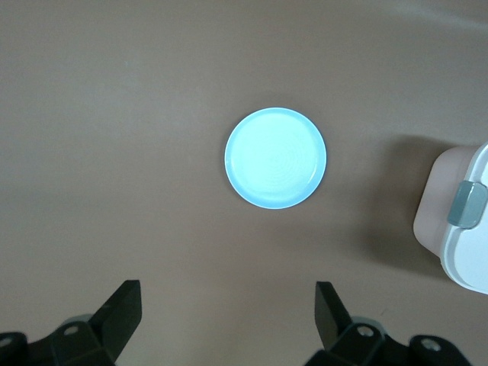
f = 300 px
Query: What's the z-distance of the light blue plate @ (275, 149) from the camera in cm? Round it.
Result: 55 centimeters
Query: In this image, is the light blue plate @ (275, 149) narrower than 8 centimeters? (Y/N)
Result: N
